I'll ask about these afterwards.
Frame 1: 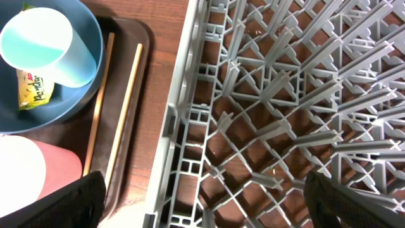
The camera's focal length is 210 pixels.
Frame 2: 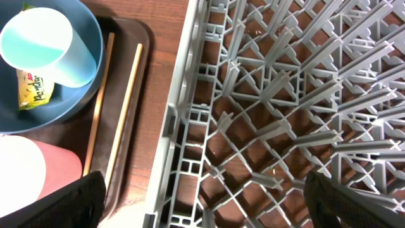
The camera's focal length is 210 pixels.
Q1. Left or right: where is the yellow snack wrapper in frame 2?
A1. left

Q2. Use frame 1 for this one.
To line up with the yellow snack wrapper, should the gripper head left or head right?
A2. left

